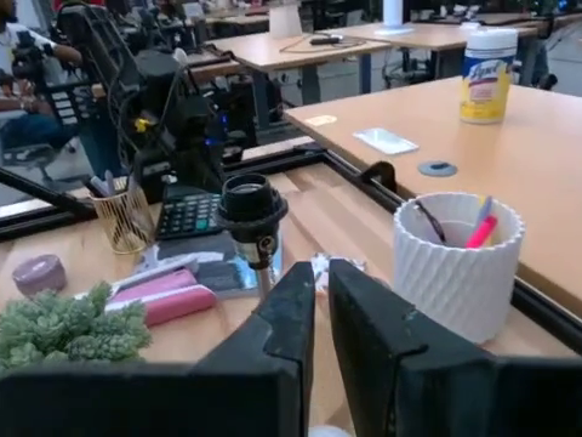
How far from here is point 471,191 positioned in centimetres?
68.7

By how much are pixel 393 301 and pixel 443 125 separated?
1014 mm

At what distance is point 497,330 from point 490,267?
0.091 meters

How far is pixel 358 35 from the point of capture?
2.584m

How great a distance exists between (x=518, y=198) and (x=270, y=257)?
0.531m

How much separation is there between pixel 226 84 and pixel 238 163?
2.144 meters

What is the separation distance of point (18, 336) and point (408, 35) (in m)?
2.841

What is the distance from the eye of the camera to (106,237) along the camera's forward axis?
2.206 feet

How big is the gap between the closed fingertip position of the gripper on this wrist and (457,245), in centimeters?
34.4

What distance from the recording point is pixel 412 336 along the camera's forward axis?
65mm

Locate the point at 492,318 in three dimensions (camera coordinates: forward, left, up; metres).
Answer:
(0.384, -0.195, -0.097)

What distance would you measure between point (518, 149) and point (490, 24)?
7.810 ft

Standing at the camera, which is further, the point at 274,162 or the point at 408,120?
the point at 408,120

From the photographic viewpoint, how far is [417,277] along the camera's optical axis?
0.383m

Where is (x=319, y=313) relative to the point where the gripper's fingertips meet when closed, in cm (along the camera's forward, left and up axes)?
(35.3, -2.5, -9.4)

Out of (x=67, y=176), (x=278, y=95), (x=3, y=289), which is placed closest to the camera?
(x=3, y=289)

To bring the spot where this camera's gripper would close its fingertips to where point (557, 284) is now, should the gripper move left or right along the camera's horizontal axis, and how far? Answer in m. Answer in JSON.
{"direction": "right", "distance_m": 0.310}

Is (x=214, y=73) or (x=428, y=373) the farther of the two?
(x=214, y=73)

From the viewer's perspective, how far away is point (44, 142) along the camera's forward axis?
84.91 inches

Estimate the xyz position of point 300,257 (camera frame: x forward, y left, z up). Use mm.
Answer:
(565, -13, -56)

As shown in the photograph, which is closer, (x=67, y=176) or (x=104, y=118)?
(x=104, y=118)

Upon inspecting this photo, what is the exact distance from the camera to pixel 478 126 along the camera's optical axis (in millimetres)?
956

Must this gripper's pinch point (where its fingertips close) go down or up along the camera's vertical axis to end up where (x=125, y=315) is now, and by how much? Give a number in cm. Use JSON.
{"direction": "down", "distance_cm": 6.4}

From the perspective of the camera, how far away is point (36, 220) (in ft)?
2.355

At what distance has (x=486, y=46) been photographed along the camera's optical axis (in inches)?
35.31

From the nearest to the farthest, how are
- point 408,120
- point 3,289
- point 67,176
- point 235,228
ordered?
point 235,228, point 3,289, point 408,120, point 67,176

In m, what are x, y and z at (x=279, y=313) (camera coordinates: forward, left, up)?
(0.073, 0.002, -0.018)
